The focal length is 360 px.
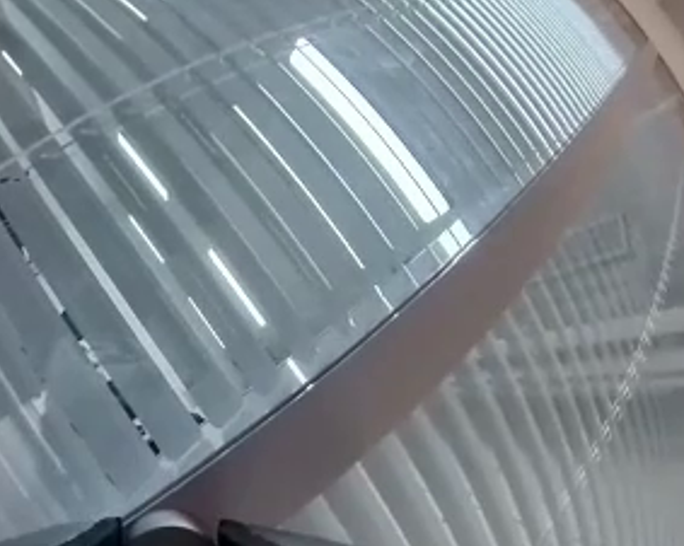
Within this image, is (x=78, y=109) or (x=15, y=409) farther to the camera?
(x=78, y=109)

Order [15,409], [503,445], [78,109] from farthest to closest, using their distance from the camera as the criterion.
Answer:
[503,445], [78,109], [15,409]

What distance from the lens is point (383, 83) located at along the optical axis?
0.188m

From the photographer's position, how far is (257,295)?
0.124m

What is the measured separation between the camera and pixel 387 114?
181 millimetres

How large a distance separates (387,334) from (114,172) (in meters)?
0.114

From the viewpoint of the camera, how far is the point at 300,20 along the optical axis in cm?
18.4

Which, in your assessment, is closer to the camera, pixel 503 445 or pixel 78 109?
pixel 78 109

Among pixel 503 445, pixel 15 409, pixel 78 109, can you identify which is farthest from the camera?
pixel 503 445

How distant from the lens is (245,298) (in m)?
0.122

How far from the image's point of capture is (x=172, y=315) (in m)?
0.109

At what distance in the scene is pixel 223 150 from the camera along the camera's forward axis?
136 mm

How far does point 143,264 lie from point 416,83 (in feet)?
0.554

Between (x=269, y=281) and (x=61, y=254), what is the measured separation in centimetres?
7.3

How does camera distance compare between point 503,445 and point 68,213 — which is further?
point 503,445

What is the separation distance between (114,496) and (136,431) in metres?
0.023

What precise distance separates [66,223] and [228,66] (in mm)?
100

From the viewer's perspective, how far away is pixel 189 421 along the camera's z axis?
3.98 inches

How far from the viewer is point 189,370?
10.6 cm

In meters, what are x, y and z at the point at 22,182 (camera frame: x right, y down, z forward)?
(-0.108, -0.039, 0.097)

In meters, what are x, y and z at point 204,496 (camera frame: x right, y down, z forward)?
(-0.040, 0.073, 0.100)

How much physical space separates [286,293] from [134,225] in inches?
2.30

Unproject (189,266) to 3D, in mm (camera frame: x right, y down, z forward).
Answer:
(-50, -3, 116)
